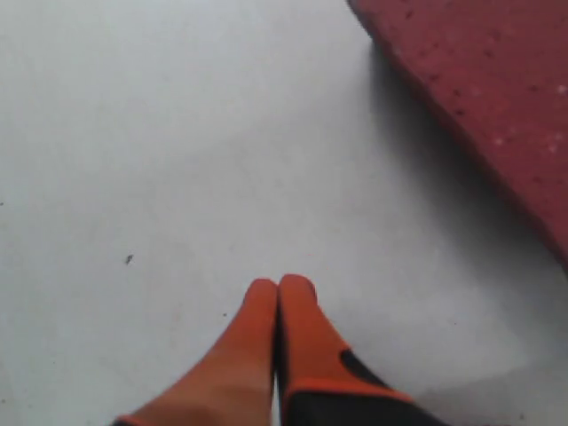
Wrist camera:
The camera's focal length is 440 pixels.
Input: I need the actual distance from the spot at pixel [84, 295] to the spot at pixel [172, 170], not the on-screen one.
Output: 7.1 centimeters
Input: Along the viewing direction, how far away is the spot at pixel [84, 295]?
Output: 19.9 centimeters
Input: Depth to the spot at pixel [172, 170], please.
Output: 18.6 centimeters
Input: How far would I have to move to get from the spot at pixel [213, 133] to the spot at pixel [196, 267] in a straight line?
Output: 5.7 centimeters
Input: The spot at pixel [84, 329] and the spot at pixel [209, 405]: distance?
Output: 16.1 centimeters
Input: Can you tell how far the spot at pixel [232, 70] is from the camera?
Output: 17.8 centimeters
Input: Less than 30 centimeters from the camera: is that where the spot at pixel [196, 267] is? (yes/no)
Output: yes
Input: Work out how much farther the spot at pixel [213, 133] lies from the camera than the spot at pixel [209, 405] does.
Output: 11.9 centimeters
